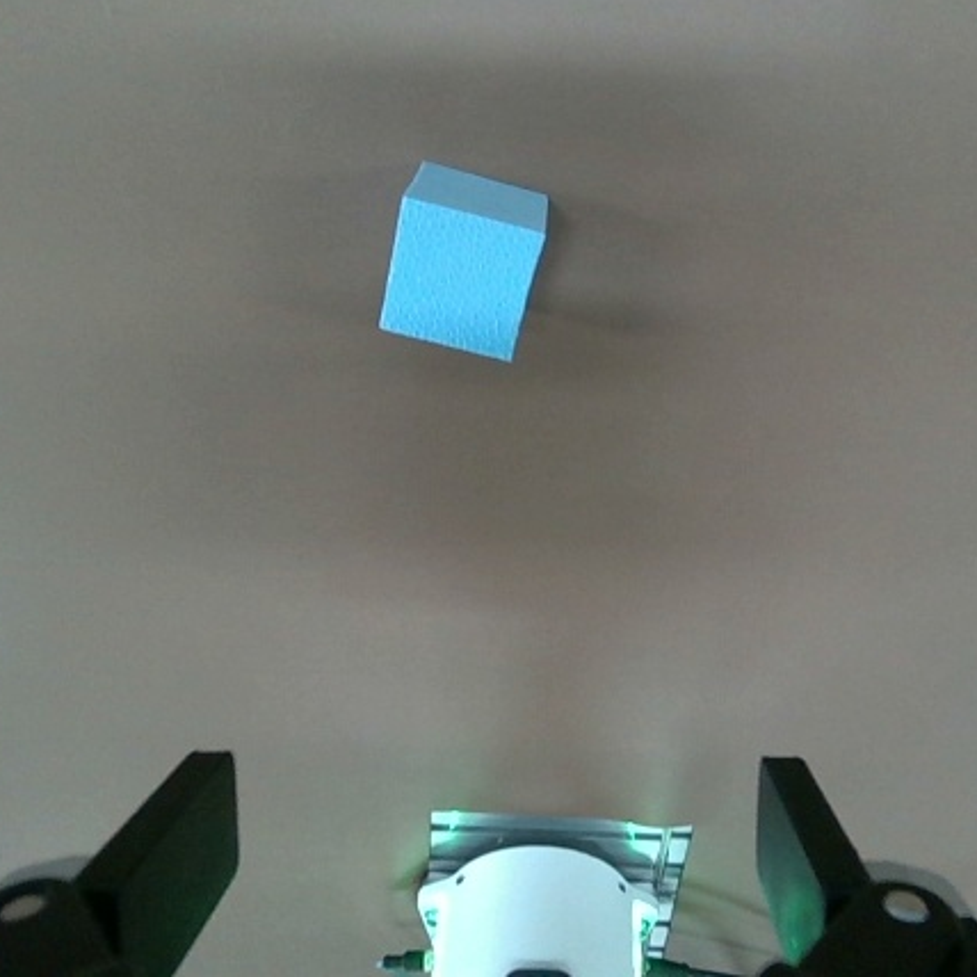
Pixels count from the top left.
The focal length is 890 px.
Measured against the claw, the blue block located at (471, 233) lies left.
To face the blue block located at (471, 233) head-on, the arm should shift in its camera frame up.
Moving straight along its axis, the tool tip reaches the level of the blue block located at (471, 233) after 21 cm.
